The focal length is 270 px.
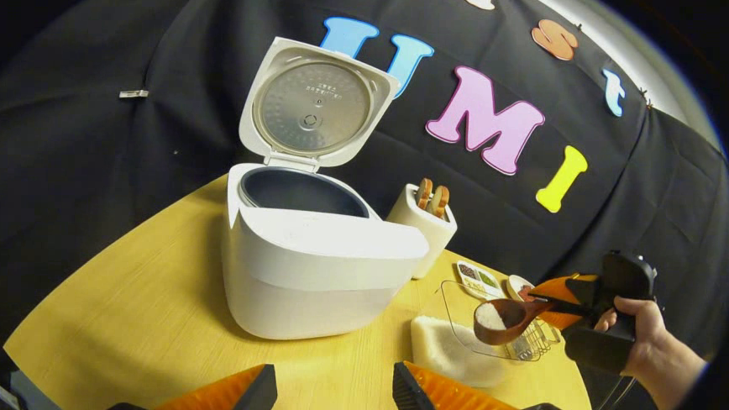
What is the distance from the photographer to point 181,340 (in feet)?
0.748

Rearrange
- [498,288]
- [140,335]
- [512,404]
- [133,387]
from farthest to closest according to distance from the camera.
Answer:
[498,288] > [512,404] > [140,335] > [133,387]

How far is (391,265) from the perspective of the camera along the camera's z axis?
266 millimetres

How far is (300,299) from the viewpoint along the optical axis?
0.244m

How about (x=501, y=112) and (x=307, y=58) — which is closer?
(x=307, y=58)

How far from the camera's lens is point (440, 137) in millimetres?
761

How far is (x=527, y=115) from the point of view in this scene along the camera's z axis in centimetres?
72.0

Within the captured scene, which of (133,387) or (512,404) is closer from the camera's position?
(133,387)

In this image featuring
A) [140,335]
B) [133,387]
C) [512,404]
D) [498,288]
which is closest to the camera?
[133,387]

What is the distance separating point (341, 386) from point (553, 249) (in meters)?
1.053

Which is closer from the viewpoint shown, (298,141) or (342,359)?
(342,359)

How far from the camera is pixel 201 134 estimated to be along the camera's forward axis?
0.679 metres

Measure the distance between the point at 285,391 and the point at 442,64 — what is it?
0.915 metres

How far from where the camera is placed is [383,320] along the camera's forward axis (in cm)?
41.9

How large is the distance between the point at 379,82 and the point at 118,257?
0.541m

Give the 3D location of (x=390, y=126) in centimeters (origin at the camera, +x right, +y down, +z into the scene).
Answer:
(8.0, -25.9, 74.6)

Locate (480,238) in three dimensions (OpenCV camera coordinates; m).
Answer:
(0.412, 0.117, 0.879)

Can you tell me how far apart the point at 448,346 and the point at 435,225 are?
0.262m

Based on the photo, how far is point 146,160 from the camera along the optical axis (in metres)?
0.629

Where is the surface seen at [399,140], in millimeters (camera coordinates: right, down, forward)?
(104, -215, 763)

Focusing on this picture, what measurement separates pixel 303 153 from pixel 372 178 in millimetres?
348

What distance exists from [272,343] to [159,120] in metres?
0.790

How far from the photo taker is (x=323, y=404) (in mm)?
230
